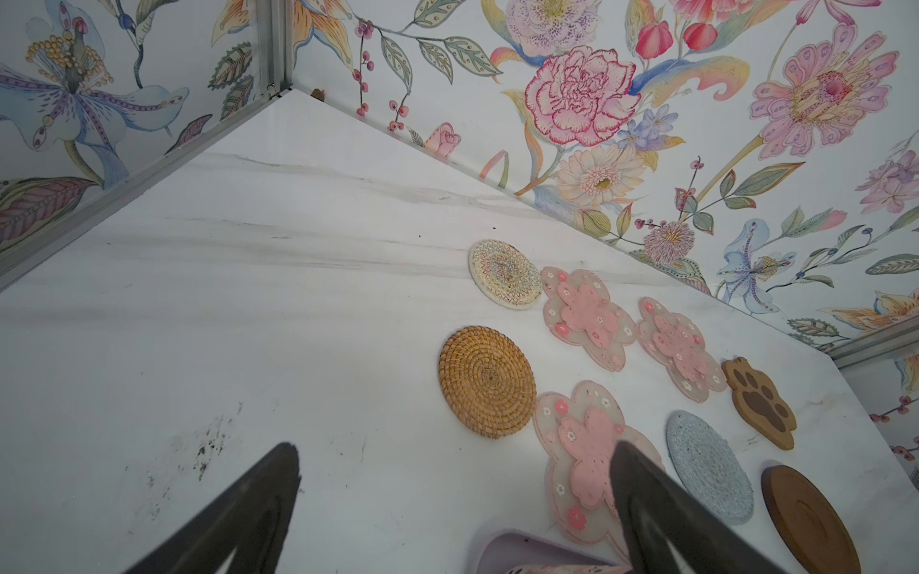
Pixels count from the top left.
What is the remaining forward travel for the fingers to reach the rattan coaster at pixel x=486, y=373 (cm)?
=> 19.2 cm
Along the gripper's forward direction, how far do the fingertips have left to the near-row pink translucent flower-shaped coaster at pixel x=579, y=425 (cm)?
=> 17.5 cm
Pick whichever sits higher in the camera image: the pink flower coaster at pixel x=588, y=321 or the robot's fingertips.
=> the pink flower coaster at pixel x=588, y=321
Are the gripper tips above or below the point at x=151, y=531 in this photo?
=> above
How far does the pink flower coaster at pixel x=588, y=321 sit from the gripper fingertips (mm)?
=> 387 mm
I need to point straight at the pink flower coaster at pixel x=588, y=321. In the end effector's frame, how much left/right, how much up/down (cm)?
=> right: 18.5 cm, down: 15.5 cm
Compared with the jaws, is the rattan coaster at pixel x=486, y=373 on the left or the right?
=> right
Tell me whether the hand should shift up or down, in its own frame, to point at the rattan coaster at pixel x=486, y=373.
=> down
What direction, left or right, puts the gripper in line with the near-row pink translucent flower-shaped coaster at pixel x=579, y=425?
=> right
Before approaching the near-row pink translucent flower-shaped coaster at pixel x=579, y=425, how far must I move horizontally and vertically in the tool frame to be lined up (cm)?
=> right: 13.3 cm, down: 19.2 cm
